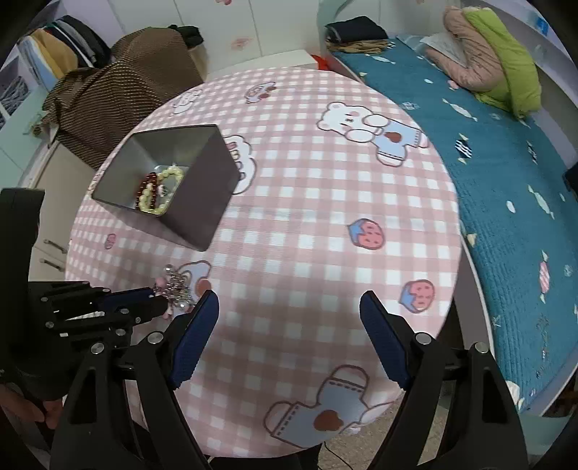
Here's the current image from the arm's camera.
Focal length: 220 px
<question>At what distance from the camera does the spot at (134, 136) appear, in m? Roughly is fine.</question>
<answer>0.20 m.</answer>
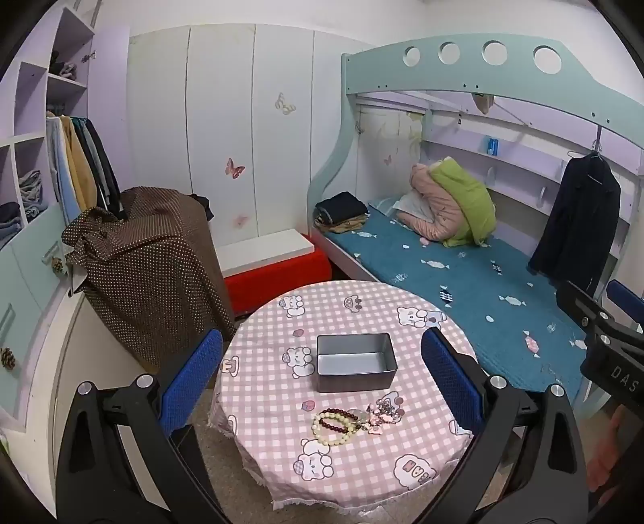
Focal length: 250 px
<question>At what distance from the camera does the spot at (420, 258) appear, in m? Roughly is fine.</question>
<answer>1.34 m.</answer>
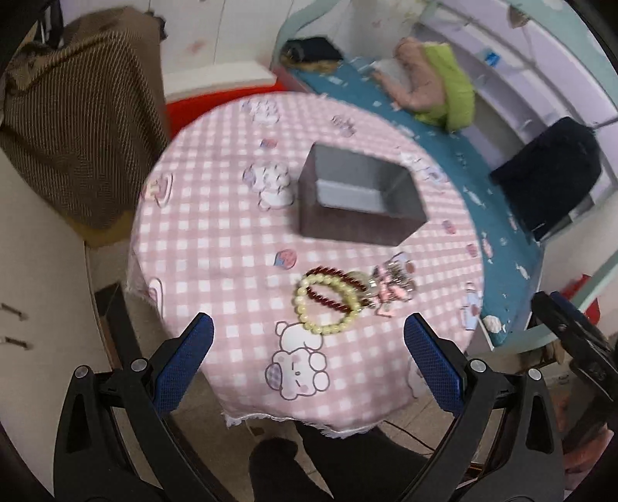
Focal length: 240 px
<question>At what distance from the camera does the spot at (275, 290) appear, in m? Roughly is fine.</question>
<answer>0.25 m.</answer>
